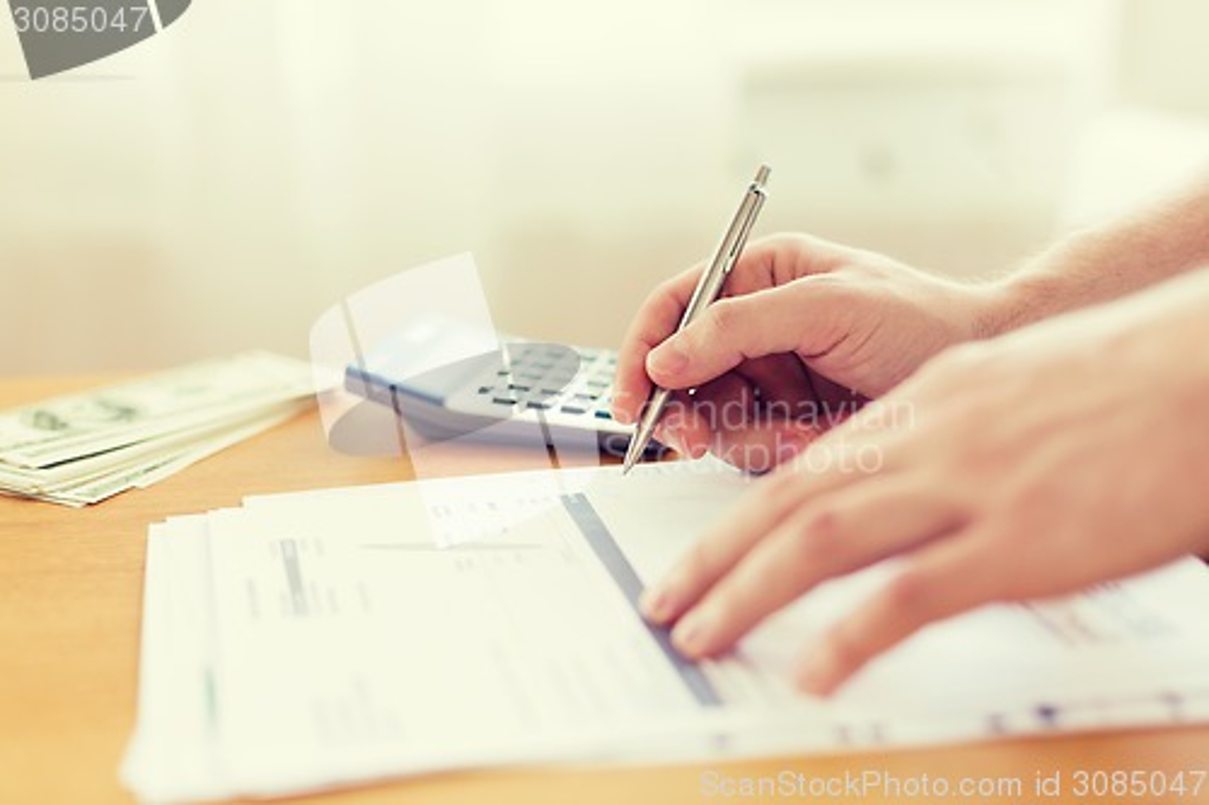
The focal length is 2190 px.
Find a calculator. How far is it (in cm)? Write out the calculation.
Location: (494, 387)
Opposite edges: (349, 366), (661, 448)
Apparent size = √((661 - 349)² + (448 - 366)²) = 323 px
Physical size ≈ 12.8 cm
Depth = focal length · physical size / apparent size = 2190 · 12.8 / 323 = 86.8 cm
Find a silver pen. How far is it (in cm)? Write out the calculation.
Location: (702, 303)
Opposite edges: (622, 472), (767, 168)
Apparent size = √((767 - 622)² + (472 - 168)²) = 337 px
Physical size ≈ 12.7 cm
Depth = focal length · physical size / apparent size = 2190 · 12.7 / 337 = 82.5 cm
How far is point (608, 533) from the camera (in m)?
0.724
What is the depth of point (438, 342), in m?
0.904
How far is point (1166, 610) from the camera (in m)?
0.657
